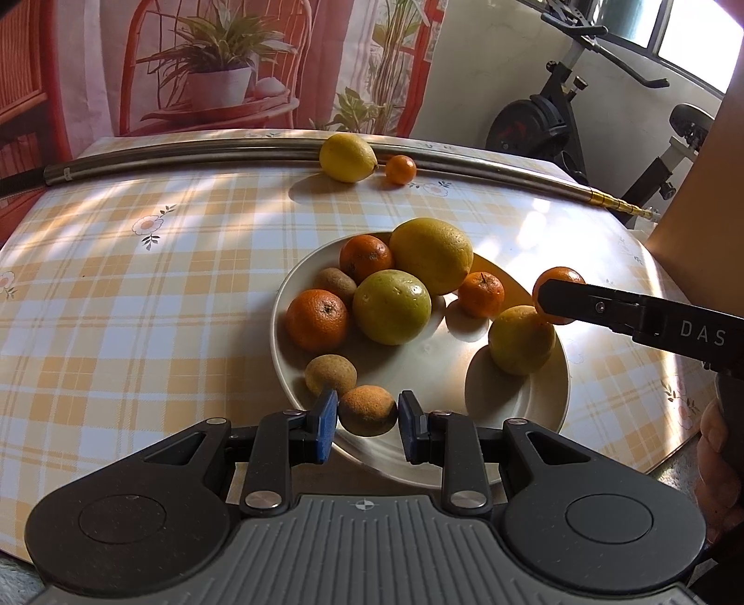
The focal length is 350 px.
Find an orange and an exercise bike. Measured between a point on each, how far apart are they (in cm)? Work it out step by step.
Orange: pixel (316, 320), depth ~ 19.3 cm
Exercise bike: pixel (535, 127), depth ~ 109.5 cm
Difference across the image ~ 100.8 cm
Depth difference = 109.5 - 19.3 = 90.2 cm
Straight-line distance = sqrt(difference across the image**2 + depth difference**2) = sqrt(100.8**2 + 90.2**2) = 135.3 cm
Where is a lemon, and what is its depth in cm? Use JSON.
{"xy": [347, 156], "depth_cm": 33.8}
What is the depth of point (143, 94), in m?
0.442
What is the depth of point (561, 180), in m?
0.484
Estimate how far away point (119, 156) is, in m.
0.314
